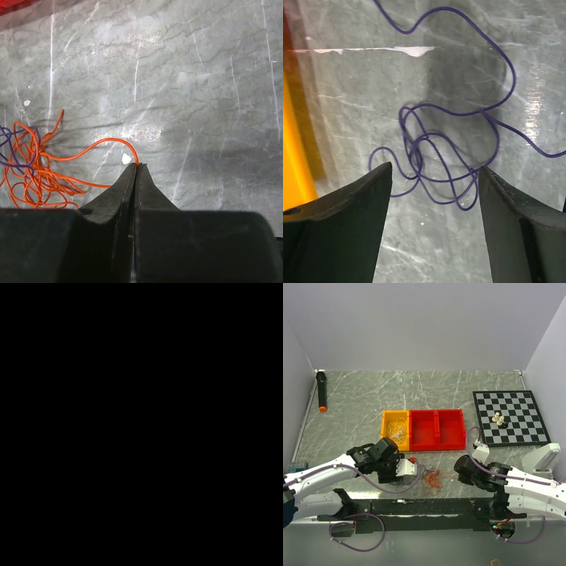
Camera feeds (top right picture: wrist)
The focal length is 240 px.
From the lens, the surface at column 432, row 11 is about 0.15m away.
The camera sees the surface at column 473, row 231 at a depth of 0.21m.
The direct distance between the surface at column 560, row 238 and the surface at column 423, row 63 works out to 0.14m.
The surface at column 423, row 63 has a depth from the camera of 0.16m.
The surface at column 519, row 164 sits 0.18m from the camera.
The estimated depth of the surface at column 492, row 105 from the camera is 0.16m.
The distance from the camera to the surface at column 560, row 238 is 0.04m.
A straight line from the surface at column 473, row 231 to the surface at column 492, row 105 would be 0.11m long.
